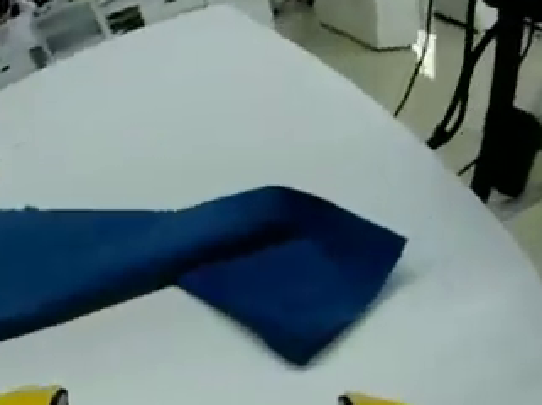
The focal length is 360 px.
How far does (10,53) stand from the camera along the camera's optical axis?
1.82 metres

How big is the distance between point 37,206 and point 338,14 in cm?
319.9

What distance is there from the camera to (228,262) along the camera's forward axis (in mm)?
203

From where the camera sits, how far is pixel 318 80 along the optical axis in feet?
1.24

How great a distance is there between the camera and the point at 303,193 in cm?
21.3

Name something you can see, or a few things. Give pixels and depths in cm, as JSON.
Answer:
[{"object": "blue sleeve", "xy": [174, 260], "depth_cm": 20.2}]

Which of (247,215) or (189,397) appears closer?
(189,397)

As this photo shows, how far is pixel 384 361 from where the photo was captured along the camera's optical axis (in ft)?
0.48

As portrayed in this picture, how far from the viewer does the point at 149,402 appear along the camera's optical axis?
5.63 inches

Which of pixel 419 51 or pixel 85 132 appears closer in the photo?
pixel 85 132

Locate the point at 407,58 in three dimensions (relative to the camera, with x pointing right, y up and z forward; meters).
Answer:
(1.093, 1.100, 2.468)

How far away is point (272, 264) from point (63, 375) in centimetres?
13.5

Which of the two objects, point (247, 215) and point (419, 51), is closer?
point (247, 215)

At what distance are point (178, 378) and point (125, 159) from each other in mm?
230

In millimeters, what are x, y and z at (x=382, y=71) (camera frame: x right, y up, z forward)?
(806, 903, 2307)

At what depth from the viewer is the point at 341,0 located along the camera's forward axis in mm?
2714

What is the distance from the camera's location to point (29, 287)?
8.02 inches

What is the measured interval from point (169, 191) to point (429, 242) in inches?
7.37
